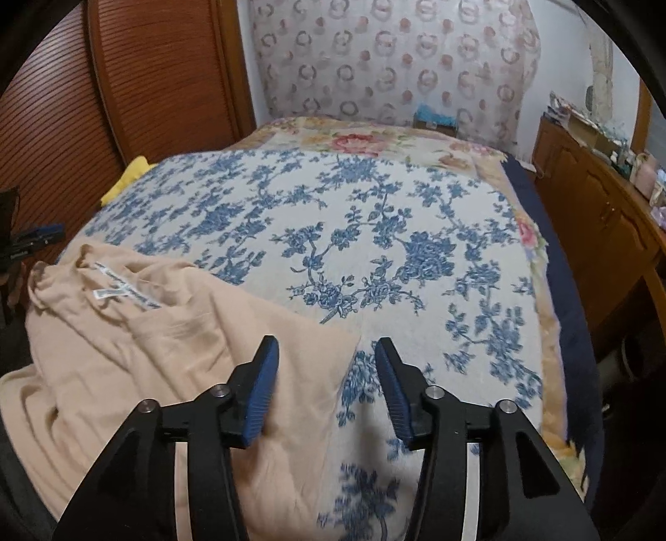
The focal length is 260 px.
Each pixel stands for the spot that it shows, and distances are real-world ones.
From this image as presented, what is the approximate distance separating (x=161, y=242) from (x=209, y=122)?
114.0cm

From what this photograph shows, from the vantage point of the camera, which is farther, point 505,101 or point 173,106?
point 505,101

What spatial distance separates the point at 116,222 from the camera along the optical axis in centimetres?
31.0

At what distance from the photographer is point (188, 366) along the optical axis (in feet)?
0.426

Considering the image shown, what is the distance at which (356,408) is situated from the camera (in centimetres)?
13.6

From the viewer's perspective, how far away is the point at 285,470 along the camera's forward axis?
0.098 m

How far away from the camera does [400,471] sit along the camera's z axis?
0.107 meters

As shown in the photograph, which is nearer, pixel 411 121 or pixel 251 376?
pixel 251 376

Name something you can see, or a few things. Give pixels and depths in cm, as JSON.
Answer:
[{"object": "yellow plush toy", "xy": [129, 174], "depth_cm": 56.6}, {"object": "blue-flowered bedspread", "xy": [375, 232], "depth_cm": 23.5}]

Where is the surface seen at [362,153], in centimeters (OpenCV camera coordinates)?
(15.8, -52.2, 99.7)

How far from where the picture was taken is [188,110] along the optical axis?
882 millimetres

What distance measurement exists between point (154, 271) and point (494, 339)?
27.6cm

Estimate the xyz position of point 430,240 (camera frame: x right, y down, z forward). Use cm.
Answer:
(9.7, -3.3, 22.3)

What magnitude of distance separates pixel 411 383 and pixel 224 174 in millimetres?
377

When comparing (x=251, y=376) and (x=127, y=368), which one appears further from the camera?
(x=127, y=368)

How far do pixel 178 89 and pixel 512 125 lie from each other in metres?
2.174

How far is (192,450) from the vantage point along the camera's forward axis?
0.049 m

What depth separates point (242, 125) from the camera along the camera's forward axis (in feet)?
4.185
